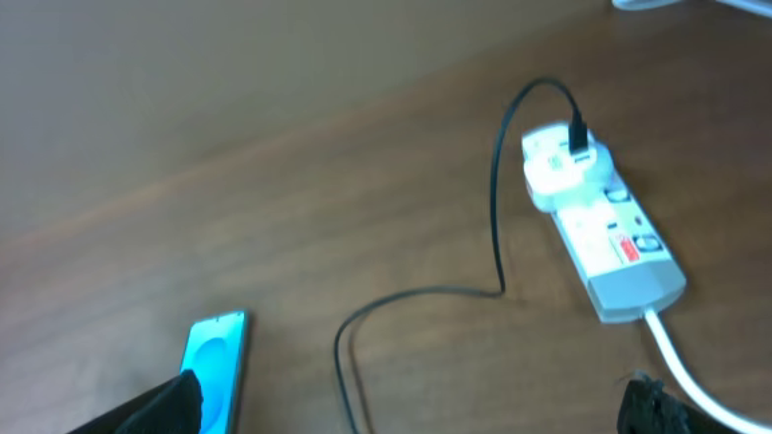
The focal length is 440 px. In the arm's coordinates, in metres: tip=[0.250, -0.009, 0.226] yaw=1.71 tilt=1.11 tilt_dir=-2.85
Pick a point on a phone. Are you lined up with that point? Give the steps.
Phone: pixel (215, 354)
Where the gripper would land if it went straight down: below the picture
Error right in the picture: about -0.267 m
Error up in the picture: about 0.135 m
Picture right, in the arm's axes = (cos(yaw), sin(yaw)) = (cos(1.71), sin(1.71)) = (-0.139, 0.990)
Picture up, in the arm's axes = (-sin(yaw), cos(yaw)) = (-0.990, -0.139)
Move = error right * picture right + error up * picture up = -0.267 * (-0.139, 0.990) + 0.135 * (-0.990, -0.139) = (-0.097, -0.283) m
Goal = tip + move = (0.250, -0.009) + (-0.097, -0.283) = (0.153, -0.292) m
Distance to move = sqrt((-0.097)^2 + (-0.283)^2) = 0.299 m
Lined up (within 0.02 m)? 0.299 >= 0.02, so no
